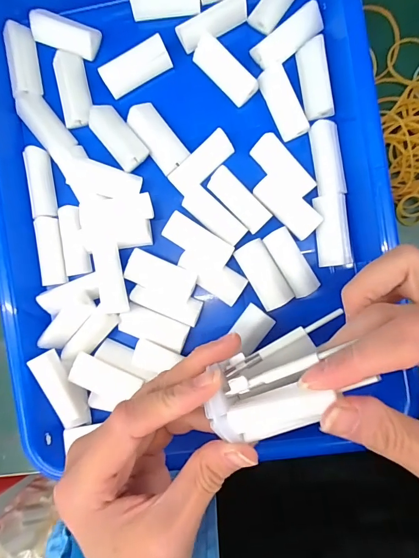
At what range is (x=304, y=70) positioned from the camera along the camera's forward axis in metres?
0.234

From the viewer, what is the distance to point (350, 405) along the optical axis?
0.439 ft

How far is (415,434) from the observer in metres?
0.134

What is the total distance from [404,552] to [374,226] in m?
0.168

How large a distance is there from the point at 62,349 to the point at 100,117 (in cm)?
15.6

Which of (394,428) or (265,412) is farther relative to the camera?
(265,412)

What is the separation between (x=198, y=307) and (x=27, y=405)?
0.416 feet

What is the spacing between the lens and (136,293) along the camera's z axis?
0.780 ft

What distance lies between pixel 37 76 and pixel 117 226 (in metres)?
0.123

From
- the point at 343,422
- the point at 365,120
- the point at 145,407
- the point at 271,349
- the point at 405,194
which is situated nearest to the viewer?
the point at 343,422

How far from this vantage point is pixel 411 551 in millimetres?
172

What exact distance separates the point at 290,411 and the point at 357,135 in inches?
6.59

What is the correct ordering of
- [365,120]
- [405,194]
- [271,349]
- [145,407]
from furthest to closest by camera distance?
1. [405,194]
2. [365,120]
3. [271,349]
4. [145,407]

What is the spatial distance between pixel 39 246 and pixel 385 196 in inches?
8.80

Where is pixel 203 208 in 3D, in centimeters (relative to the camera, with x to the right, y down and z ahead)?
(-0.4, -4.7, 24.3)

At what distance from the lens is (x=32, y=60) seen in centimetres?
25.1

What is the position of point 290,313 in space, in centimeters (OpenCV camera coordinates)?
(5.3, 2.3, 24.0)

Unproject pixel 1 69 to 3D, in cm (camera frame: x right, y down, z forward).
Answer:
(-14.1, -14.2, 24.7)

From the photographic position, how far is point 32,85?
25.0 centimetres

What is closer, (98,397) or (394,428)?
(394,428)

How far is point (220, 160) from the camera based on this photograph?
0.779 ft

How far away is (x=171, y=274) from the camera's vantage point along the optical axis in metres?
0.237

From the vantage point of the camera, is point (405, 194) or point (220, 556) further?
point (405, 194)
